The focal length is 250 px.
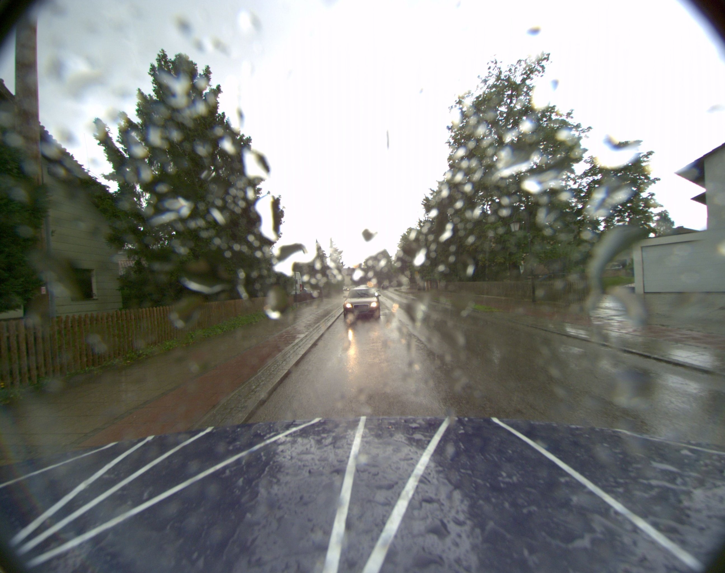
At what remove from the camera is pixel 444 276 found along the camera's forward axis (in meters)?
27.5

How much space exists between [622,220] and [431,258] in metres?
15.1

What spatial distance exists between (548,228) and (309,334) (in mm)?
16783

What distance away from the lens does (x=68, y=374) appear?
14.0 ft

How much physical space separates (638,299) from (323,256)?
36110 mm

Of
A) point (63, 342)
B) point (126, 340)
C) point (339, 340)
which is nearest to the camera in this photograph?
point (63, 342)

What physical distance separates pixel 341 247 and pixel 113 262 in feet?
145

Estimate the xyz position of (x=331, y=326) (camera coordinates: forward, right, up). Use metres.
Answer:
(9.98, -1.29, -1.46)

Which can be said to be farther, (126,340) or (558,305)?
(558,305)

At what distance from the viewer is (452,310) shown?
13.8 metres

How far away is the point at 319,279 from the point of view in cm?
4091

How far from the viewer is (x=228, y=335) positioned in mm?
8835

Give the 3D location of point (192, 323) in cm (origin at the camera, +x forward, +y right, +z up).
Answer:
(744, -500, -100)

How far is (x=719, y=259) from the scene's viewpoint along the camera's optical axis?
1028cm

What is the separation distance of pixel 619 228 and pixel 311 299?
23.2 m

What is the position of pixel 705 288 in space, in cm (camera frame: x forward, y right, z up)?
(1064, 1429, 6)

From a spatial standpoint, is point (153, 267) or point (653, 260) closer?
point (153, 267)

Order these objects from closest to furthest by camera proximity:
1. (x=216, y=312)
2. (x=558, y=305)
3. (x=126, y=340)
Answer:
(x=126, y=340) < (x=216, y=312) < (x=558, y=305)

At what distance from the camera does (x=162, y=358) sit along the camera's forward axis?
600 centimetres

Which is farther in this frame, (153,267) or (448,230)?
(448,230)

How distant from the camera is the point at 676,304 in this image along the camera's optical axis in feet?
37.4

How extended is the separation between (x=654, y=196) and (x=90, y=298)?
28770 mm

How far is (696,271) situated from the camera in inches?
426
